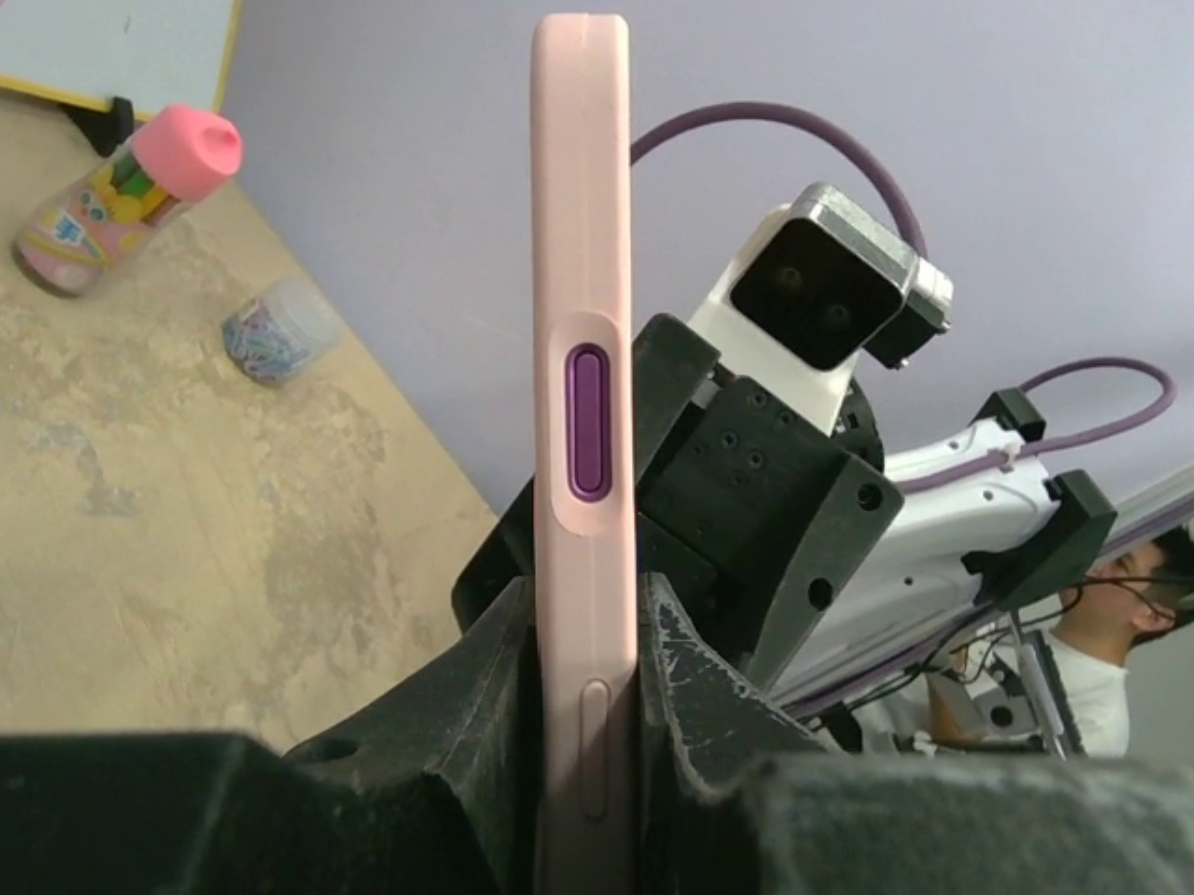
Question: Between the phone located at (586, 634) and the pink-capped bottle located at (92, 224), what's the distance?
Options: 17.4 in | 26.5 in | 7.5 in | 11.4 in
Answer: 17.4 in

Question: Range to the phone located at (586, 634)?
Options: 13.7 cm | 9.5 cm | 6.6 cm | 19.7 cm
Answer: 9.5 cm

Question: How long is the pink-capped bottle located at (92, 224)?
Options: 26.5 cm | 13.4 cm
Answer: 13.4 cm

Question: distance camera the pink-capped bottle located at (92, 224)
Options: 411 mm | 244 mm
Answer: 411 mm

